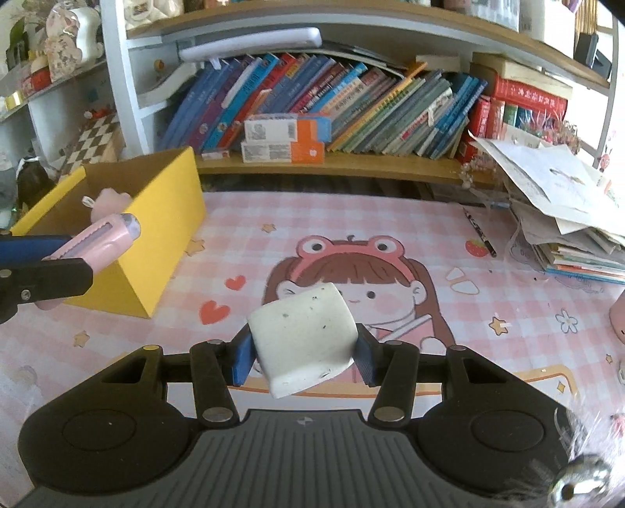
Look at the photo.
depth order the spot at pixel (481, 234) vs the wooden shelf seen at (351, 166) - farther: wooden shelf seen at (351, 166)
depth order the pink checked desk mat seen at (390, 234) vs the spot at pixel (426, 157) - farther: spot at pixel (426, 157)
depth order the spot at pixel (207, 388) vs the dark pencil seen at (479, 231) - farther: dark pencil seen at (479, 231)
